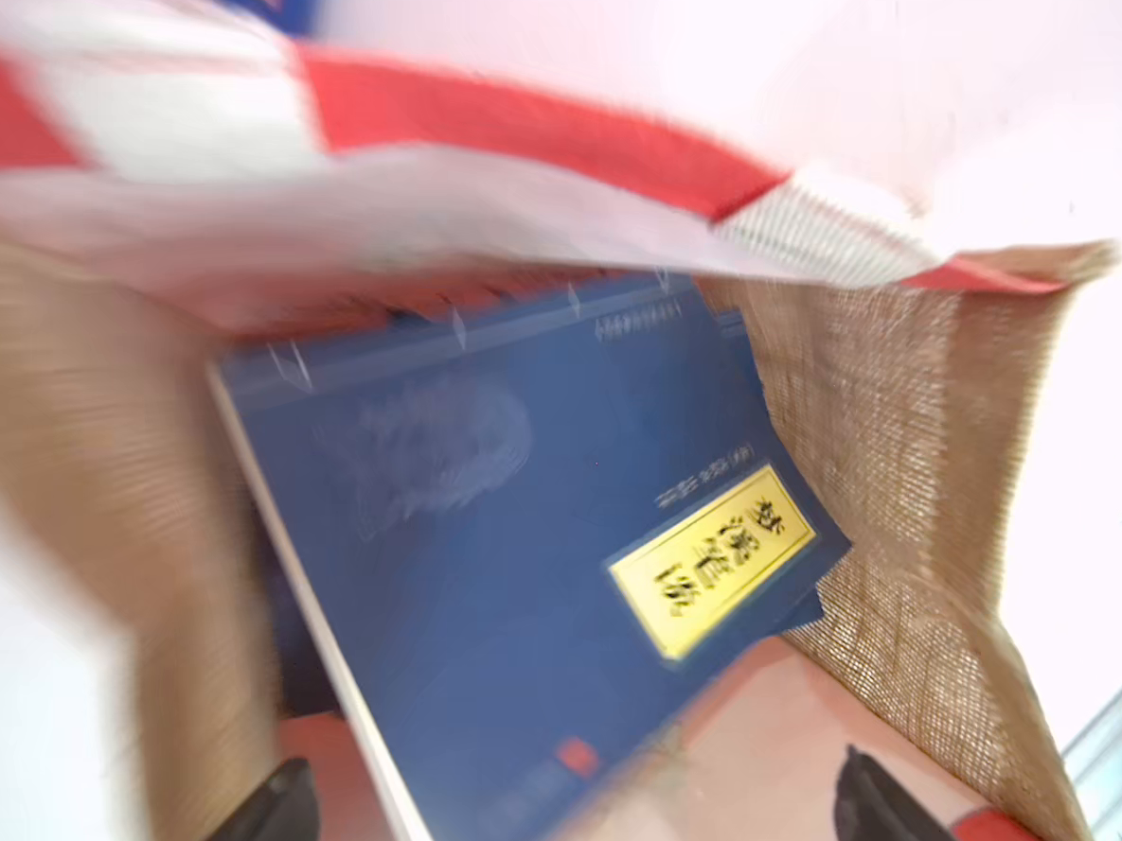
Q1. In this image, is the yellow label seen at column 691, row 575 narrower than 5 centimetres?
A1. yes

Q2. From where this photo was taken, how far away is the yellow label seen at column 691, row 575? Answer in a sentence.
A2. From where the picture was taken, the yellow label seen at column 691, row 575 is about 20.7 centimetres away.

